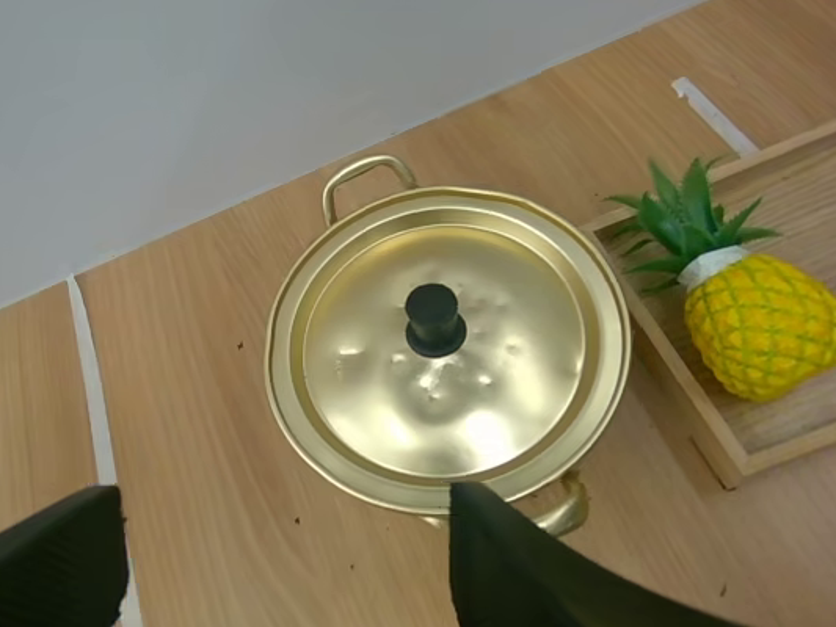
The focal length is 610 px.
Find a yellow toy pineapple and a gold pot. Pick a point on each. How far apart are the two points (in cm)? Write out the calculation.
Yellow toy pineapple: pixel (748, 303), depth ≈ 27.3 cm
Gold pot: pixel (444, 350), depth ≈ 27.8 cm
Gap in the image plane ≈ 13.9 cm
Depth gap = 27.8 - 27.3 = 0.5 cm
Distance = √(gap in the image plane² + depth gap²) = √(13.9² + 0.5²) = 13.9 cm
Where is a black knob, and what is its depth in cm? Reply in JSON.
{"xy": [435, 318], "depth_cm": 26.2}
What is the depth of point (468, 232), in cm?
31.5
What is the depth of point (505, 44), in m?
0.416
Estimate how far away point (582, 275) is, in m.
0.286
